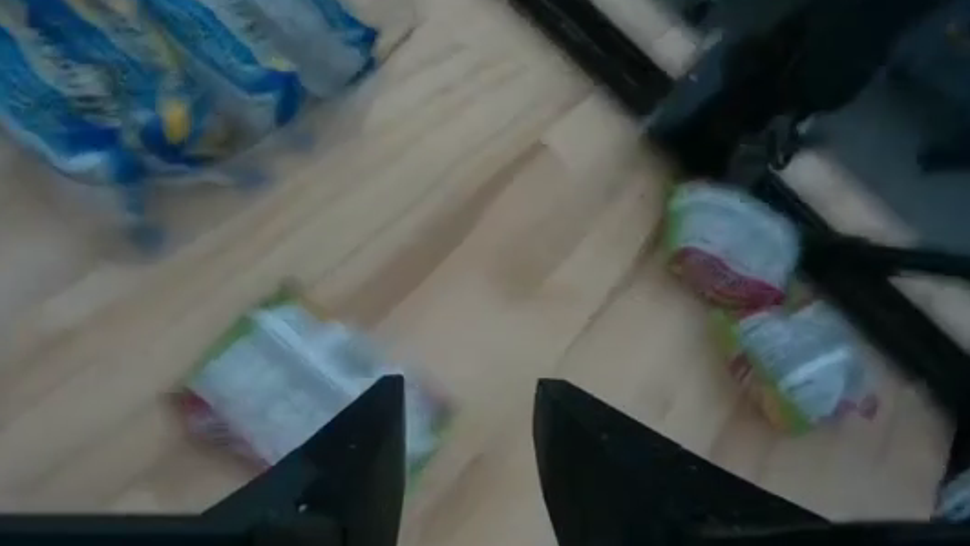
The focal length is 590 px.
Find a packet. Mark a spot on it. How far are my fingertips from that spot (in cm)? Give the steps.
Where the fingertips would meet: pixel (477, 406), depth: about 11.0 cm
Packet: pixel (733, 241), depth: about 51.1 cm
Forward = object depth - fingertip depth = 51.1 - 11.0 = 40.1 cm
Right of the fingertips: about 26.0 cm
Down from the fingertips: about -7.3 cm
Straight-line distance = sqrt(forward^2 + right^2 + down^2) = sqrt(40.1^2 + 26.0^2 + (-7.3)^2) = 48.3 cm
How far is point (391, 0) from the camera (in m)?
0.55
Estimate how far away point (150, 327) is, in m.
0.36
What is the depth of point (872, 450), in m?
0.53
